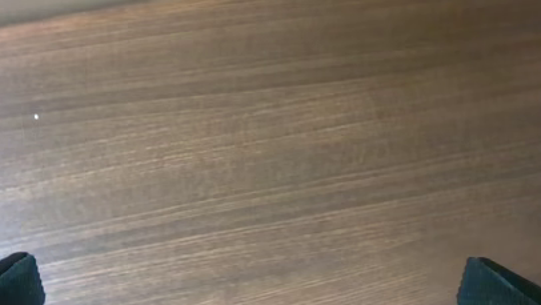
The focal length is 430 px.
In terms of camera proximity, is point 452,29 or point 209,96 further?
point 452,29

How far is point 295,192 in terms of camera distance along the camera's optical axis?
1.208 ft

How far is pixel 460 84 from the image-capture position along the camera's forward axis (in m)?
0.418

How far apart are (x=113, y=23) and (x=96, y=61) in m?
0.046

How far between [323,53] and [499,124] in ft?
0.574

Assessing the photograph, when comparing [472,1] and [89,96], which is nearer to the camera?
[89,96]

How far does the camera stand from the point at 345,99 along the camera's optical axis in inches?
15.85

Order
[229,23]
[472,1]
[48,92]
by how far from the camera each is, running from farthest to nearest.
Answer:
[472,1] → [229,23] → [48,92]

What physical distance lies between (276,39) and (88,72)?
0.181 m

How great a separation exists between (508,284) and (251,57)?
0.352 m

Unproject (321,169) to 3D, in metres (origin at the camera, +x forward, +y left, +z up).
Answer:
(0.377, -0.044, -0.014)

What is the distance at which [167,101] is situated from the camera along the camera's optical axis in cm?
38.7

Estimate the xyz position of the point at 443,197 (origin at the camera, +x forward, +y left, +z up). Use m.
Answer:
(0.377, -0.146, -0.038)

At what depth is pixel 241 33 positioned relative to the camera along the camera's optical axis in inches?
16.47

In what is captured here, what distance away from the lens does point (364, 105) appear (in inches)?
15.80

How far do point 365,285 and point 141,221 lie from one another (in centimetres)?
18.3

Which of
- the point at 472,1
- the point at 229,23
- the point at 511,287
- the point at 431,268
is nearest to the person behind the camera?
the point at 511,287

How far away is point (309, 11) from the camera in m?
0.435

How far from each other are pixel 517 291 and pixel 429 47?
15.42 inches

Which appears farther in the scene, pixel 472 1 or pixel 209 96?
pixel 472 1

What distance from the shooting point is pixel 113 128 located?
1.227ft

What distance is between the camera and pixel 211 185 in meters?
0.364

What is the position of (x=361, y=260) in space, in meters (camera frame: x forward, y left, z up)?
(0.353, -0.072, -0.085)
